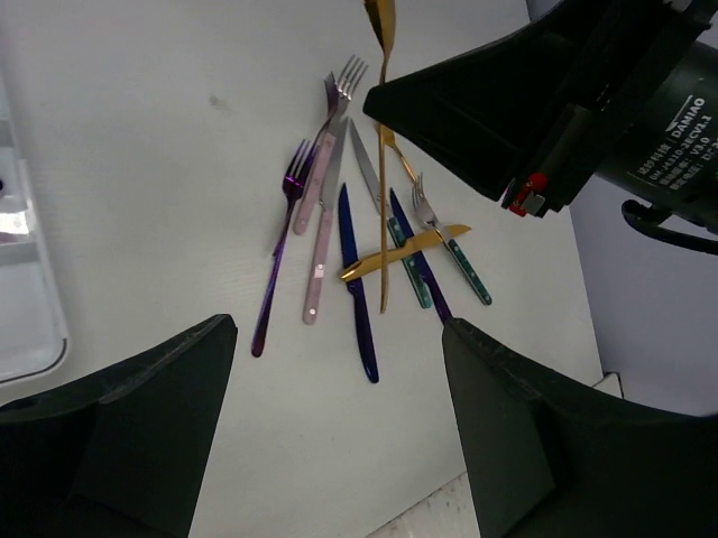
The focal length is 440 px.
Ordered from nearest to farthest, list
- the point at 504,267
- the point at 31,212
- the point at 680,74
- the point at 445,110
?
1. the point at 680,74
2. the point at 445,110
3. the point at 31,212
4. the point at 504,267

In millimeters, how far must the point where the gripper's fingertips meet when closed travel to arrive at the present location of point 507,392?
72

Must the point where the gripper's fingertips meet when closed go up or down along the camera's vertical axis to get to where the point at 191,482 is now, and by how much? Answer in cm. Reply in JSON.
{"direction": "down", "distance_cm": 3.7}

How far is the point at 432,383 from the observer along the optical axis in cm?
51.1

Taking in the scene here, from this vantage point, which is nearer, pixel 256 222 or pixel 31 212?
pixel 31 212

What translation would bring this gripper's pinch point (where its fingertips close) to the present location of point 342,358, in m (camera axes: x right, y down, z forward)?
(-0.006, 0.065, 0.291)

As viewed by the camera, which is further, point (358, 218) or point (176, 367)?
point (358, 218)

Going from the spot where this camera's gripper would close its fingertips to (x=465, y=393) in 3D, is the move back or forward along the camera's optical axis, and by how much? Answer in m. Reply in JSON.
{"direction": "back", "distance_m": 0.029}

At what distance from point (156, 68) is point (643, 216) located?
373 millimetres

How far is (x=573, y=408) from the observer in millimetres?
71

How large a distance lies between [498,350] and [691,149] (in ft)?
0.350

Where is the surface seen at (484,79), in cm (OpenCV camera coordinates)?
(5.1, -7.8, 17.3)

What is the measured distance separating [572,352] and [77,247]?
69.6 centimetres

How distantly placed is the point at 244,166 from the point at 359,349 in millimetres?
213

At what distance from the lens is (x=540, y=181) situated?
169 millimetres

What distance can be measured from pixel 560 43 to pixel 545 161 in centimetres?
4.1

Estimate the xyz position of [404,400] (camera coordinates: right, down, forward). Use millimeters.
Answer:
(55, 137, 481)

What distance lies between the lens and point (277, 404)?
0.392 metres

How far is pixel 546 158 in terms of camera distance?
0.540 ft

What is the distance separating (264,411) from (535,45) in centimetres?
33.7

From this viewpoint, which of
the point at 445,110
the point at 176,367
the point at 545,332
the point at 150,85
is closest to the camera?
the point at 176,367

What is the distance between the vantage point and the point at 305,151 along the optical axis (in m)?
0.443

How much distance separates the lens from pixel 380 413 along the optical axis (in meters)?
0.461

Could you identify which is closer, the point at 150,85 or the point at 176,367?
the point at 176,367

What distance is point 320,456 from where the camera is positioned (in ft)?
1.347

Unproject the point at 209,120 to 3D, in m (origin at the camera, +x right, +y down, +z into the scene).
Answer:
(-0.129, -0.139, 0.388)

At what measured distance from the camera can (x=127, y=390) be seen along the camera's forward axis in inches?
3.29
